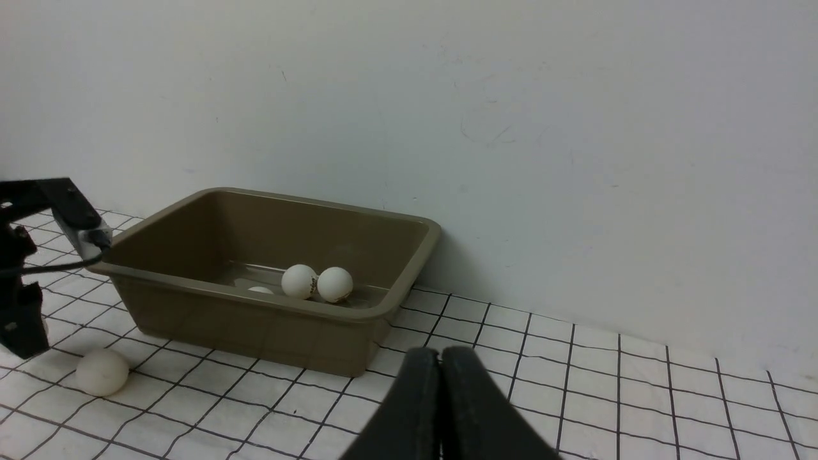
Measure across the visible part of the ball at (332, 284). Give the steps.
Real size ≈ 3.9 cm
Opposite edges: (317, 284), (353, 284)
Apparent size = 353 − 317 = 36 px
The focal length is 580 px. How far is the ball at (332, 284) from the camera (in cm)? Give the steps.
Depth = focal length × real size ÷ apparent size = 580 × 3.9 ÷ 36 = 62.8 cm
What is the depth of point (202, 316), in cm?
54.3
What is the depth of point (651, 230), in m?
0.581
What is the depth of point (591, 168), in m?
0.579
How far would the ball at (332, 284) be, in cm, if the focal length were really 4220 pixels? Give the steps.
Depth = focal length × real size ÷ apparent size = 4220 × 3.9 ÷ 36 = 457.2 cm
